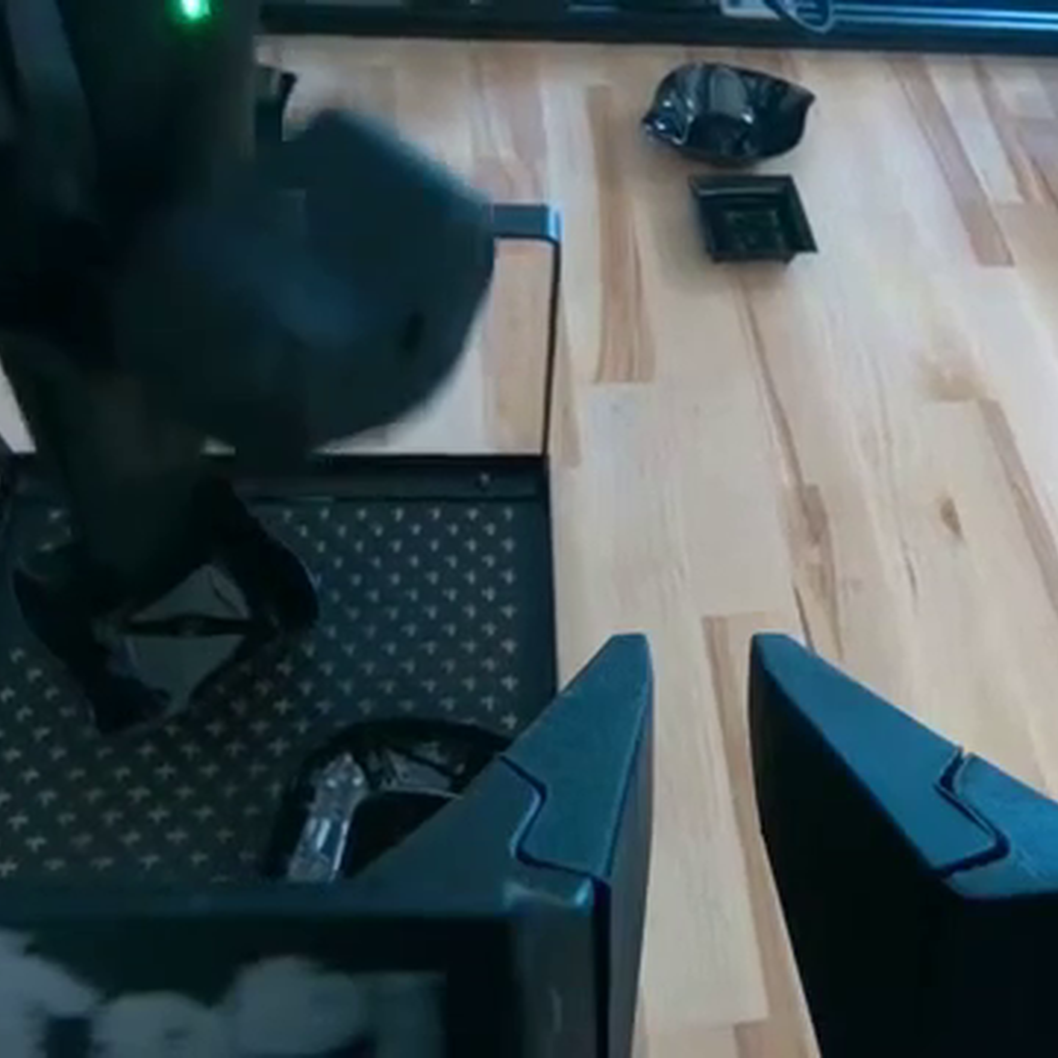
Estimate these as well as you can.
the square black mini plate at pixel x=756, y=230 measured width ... 0.059 m
